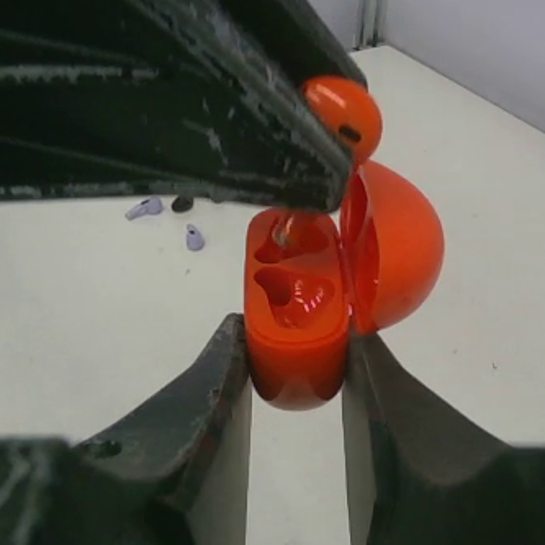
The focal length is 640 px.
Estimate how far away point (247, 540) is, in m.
0.333
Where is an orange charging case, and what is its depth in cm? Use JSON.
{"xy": [364, 275], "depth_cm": 11.9}
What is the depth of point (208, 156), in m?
0.100
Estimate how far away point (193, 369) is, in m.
0.110
